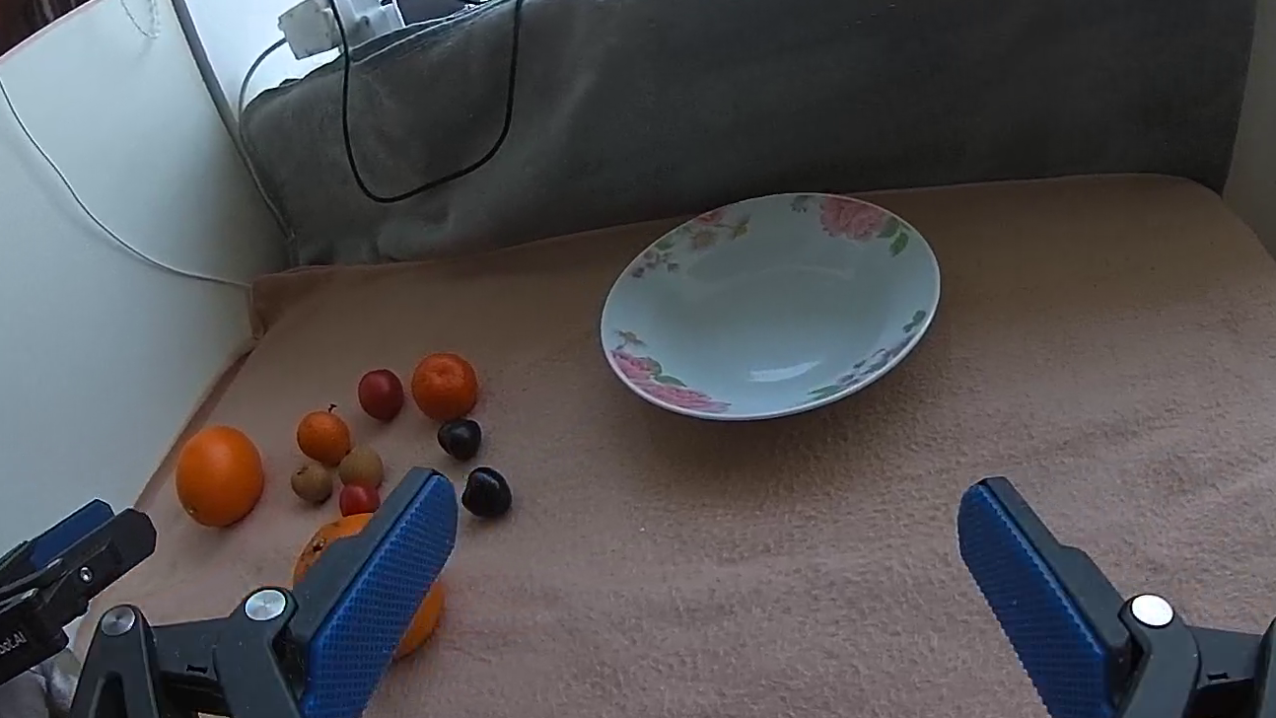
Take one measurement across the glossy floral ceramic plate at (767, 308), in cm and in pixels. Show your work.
Real size ≈ 17.7 cm
Edges: (604, 348), (937, 265)
Size in pixels = √((937 - 604)² + (348 - 265)²) = 343 px
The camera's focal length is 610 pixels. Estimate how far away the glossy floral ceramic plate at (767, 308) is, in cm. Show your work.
Depth = focal length · real size / size in pixels = 610 · 17.7 / 343 = 31.5 cm
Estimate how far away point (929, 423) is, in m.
0.256
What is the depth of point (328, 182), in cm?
46.5
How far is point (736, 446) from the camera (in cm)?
27.7
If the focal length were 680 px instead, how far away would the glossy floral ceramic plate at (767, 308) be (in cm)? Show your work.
Depth = focal length · real size / size in pixels = 680 · 17.7 / 343 = 35.1 cm
